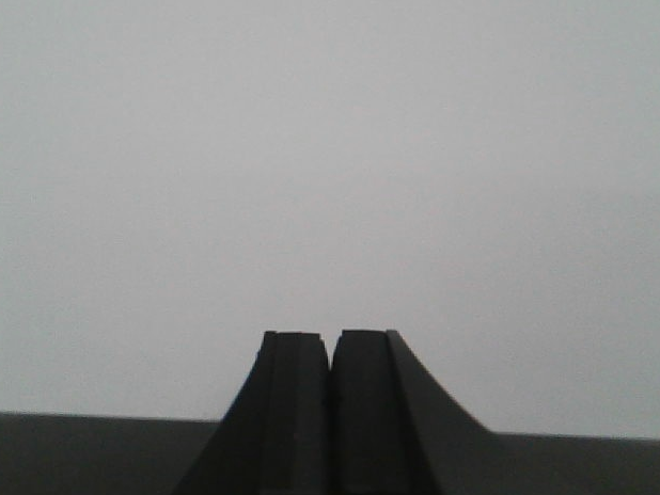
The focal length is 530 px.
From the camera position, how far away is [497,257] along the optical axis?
812 millimetres

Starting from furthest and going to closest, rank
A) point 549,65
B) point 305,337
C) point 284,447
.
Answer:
point 549,65 > point 305,337 > point 284,447

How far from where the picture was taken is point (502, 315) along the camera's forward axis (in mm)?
820

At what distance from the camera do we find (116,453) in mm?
703

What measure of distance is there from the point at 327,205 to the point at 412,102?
201mm

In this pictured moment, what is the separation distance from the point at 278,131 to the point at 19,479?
0.558 meters

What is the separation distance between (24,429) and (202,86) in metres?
0.557

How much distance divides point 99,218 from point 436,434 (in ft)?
2.728

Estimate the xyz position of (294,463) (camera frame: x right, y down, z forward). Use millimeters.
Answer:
(-5, 30, 74)

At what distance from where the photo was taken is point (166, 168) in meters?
0.808

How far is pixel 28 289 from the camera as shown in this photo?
83.0 cm

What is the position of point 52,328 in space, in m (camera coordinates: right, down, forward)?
(-0.433, 0.126, 0.834)

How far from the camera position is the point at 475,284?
81.6cm

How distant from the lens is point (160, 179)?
31.91 inches

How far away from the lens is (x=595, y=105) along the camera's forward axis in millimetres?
787

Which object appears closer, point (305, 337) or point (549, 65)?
point (305, 337)

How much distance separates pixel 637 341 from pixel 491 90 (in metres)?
0.443

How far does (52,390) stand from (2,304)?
156 mm

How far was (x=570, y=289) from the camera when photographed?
2.672ft

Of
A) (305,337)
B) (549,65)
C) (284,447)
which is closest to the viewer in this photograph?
(284,447)

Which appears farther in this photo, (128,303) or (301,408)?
(128,303)

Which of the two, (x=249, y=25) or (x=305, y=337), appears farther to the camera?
(x=249, y=25)

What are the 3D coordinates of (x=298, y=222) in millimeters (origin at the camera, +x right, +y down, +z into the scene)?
(-49, -39, 813)
